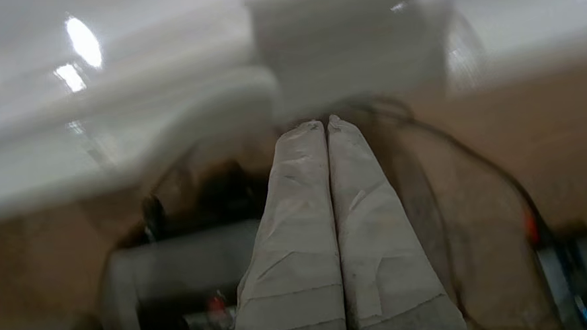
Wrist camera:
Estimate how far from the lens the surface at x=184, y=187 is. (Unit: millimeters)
837

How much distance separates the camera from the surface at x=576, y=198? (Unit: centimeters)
75

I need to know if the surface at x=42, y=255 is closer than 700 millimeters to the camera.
nope

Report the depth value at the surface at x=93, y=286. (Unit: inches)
39

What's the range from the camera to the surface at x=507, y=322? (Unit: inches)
34

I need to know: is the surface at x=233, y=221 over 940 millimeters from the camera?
nope

